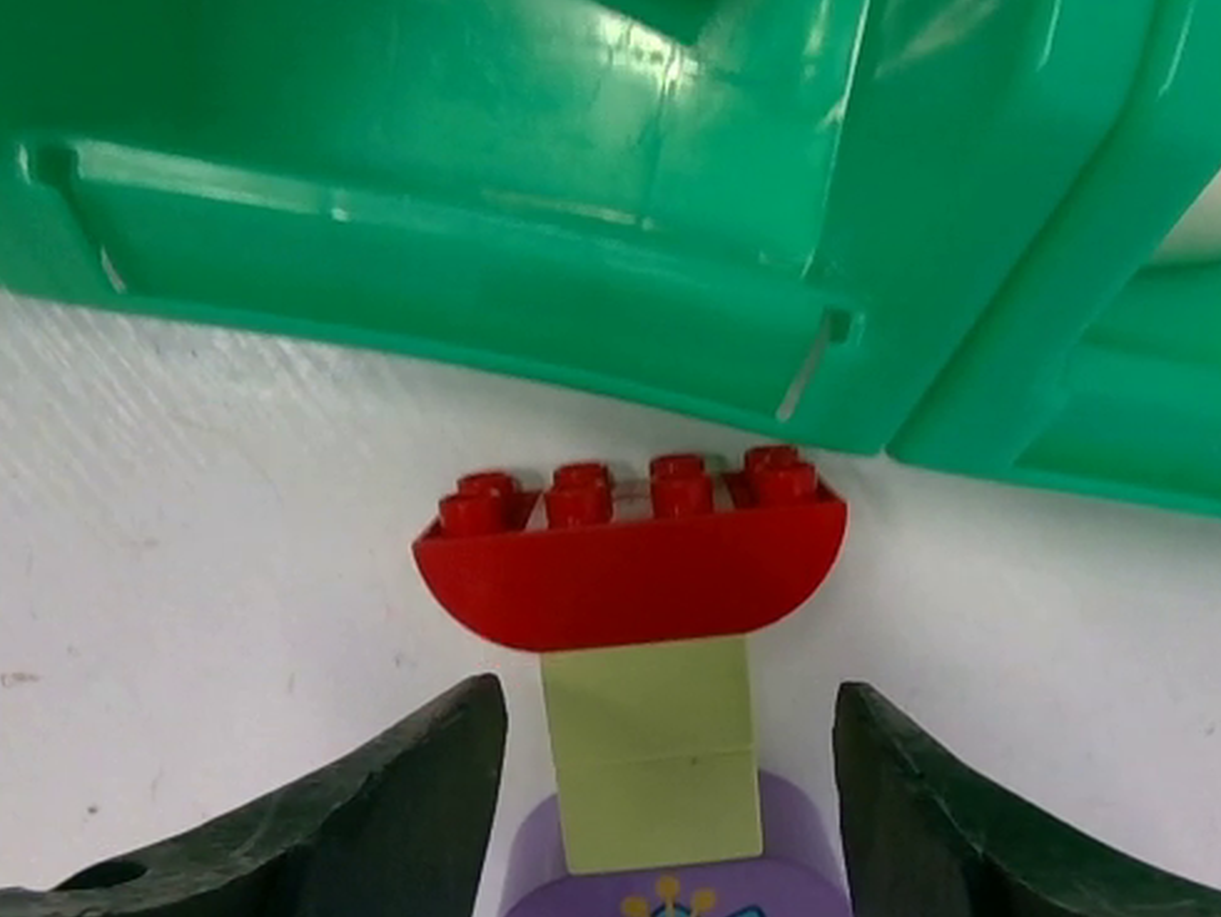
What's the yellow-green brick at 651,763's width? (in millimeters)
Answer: Around 31 millimeters
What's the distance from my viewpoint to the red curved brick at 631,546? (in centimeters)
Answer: Around 14.1 centimeters
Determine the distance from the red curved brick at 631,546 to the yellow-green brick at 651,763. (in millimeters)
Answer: Around 35 millimeters
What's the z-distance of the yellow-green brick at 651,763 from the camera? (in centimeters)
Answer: Around 15.2 centimeters
